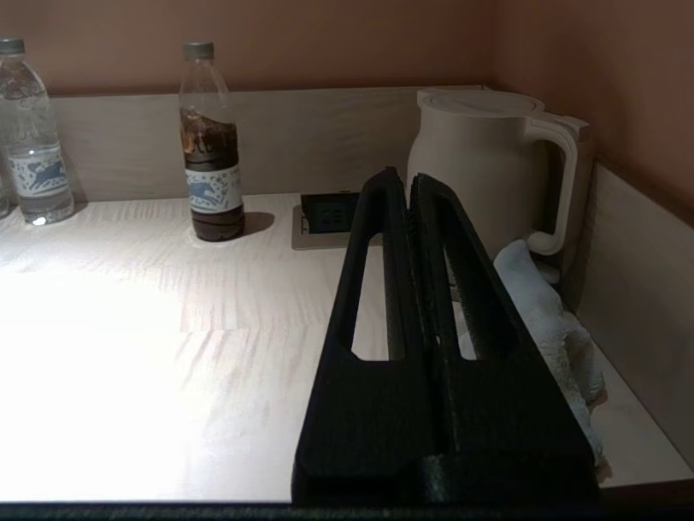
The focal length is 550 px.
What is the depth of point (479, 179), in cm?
49.8
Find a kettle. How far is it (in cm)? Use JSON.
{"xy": [485, 128], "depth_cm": 47.9}
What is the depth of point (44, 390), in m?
0.437
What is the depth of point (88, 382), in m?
0.445
